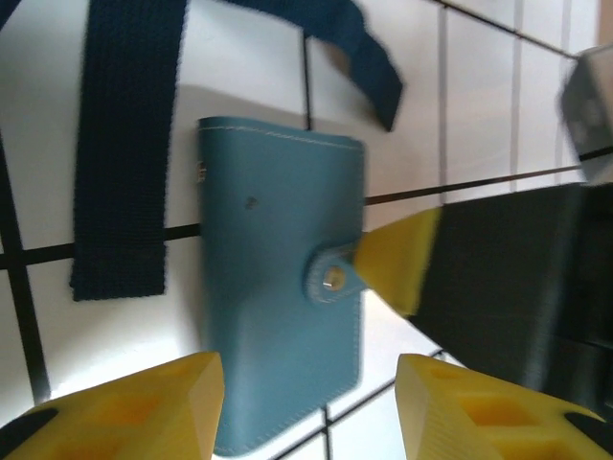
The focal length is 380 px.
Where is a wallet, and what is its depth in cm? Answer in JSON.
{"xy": [278, 287], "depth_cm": 12.8}
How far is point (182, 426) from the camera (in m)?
0.068
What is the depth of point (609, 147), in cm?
13.5
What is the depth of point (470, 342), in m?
0.100
